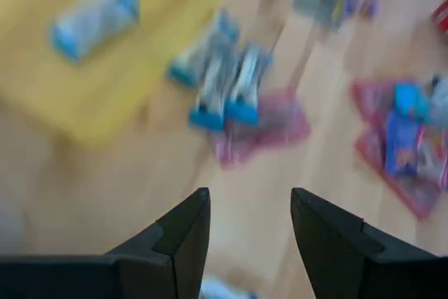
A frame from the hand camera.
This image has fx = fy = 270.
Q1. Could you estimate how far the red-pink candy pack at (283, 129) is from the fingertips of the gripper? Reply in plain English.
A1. About 18 cm.

